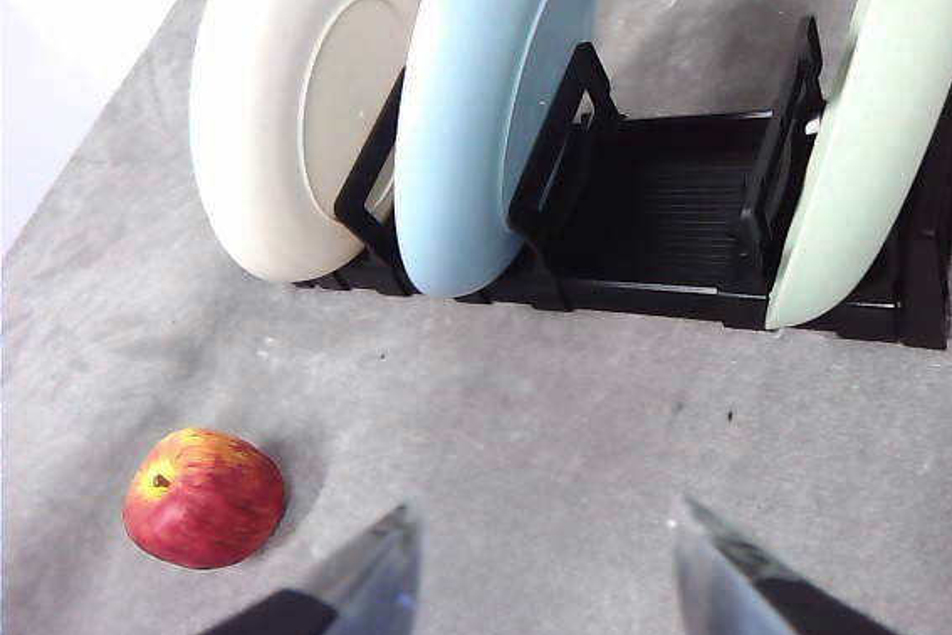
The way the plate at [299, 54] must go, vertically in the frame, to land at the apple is down.
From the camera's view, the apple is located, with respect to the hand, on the left.
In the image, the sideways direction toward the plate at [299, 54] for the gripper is left.
